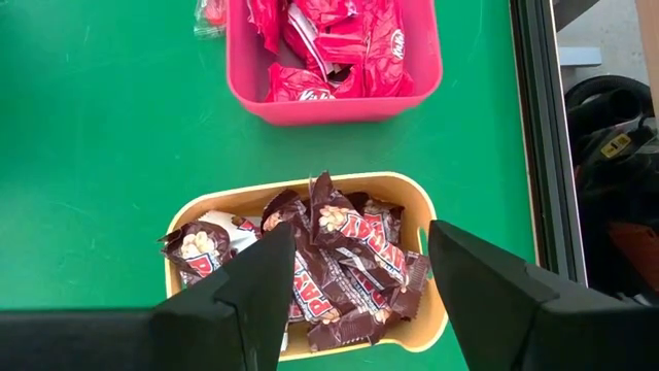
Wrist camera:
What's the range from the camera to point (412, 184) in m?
0.20
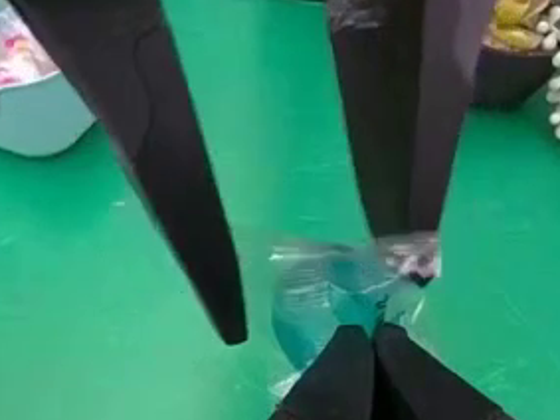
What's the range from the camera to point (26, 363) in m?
0.28
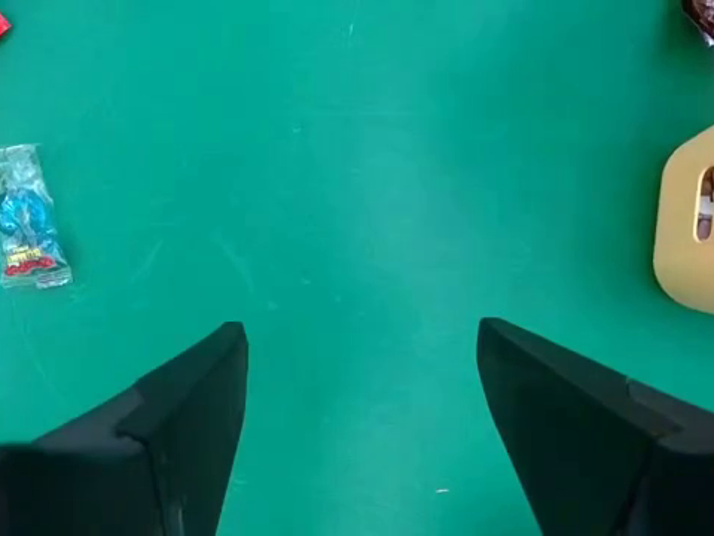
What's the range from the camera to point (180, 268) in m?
0.24
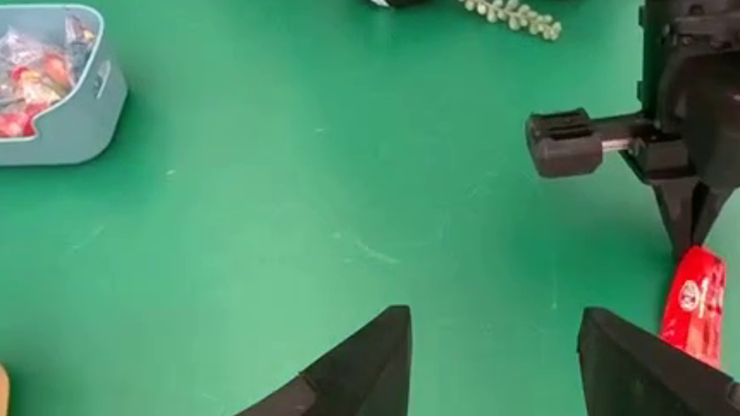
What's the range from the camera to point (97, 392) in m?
0.32
